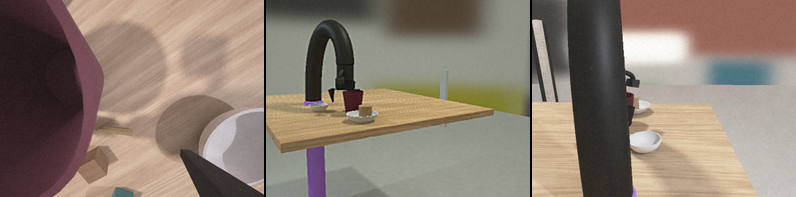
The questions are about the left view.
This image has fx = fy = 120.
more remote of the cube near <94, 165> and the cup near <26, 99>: The cube.
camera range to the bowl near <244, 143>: 0.147 m.
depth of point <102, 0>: 0.113 m.
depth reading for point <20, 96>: 0.089 m.
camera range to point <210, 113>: 0.142 m.
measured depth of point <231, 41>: 0.128 m.
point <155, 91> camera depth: 0.133 m.
